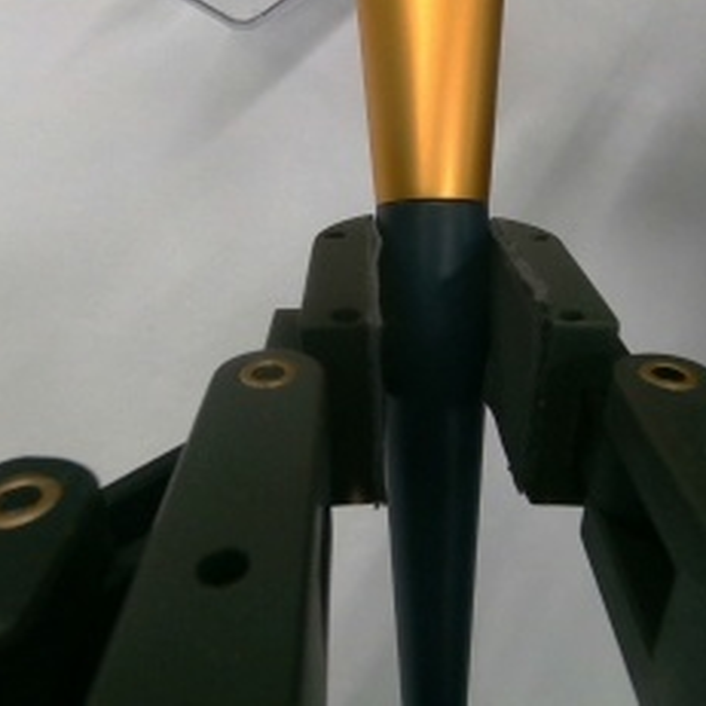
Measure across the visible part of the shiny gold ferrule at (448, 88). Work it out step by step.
True size ~ 1.7 cm
Endpoints: (368, 88), (496, 88)
Size in pixels = 496 - 368 = 128 px
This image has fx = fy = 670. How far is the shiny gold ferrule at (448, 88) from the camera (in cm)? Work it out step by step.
Distance = focal length * true size / size in pixels = 670 * 1.7 / 128 = 8.9 cm
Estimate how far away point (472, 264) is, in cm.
8.9
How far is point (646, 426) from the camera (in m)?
0.063
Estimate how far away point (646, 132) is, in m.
0.269
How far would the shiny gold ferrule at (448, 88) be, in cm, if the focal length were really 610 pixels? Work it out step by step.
Distance = focal length * true size / size in pixels = 610 * 1.7 / 128 = 8.1 cm
